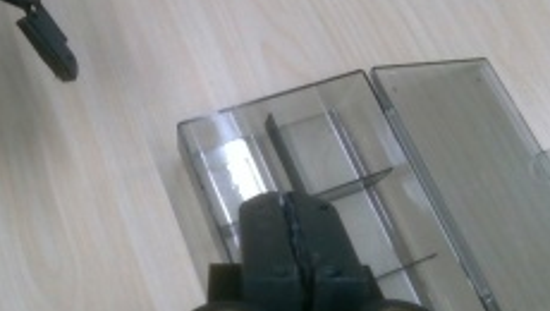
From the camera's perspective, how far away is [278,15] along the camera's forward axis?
0.397 metres

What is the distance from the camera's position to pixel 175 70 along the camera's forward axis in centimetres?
36.2

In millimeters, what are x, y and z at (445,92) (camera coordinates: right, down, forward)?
(123, -45, 393)

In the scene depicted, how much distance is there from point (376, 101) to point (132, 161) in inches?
6.25

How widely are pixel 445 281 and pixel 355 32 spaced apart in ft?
0.629

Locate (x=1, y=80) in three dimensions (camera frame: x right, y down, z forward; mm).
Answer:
(-181, -50, 335)

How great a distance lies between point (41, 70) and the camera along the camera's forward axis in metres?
0.343

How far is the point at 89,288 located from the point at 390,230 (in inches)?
7.52

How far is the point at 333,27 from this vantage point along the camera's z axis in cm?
40.2

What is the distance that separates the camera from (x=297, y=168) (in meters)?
0.346

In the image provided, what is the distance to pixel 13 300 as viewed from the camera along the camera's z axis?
11.04 inches

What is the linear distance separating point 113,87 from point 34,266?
5.06 inches

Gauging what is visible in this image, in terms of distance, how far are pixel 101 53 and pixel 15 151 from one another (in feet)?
0.294

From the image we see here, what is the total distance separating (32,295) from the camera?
0.930ft

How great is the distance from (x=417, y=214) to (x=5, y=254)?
10.17 inches

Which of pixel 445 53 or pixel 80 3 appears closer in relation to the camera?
pixel 80 3

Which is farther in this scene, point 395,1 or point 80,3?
point 395,1

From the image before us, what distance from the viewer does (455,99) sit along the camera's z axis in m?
0.392

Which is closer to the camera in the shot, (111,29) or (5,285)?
(5,285)

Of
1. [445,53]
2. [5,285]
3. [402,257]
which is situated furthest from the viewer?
[445,53]

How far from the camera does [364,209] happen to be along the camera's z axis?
342mm

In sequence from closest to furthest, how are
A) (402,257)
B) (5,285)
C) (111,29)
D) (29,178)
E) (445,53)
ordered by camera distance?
(5,285) < (29,178) < (402,257) < (111,29) < (445,53)

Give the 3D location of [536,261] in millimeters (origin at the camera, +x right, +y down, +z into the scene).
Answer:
(172, 71, 351)
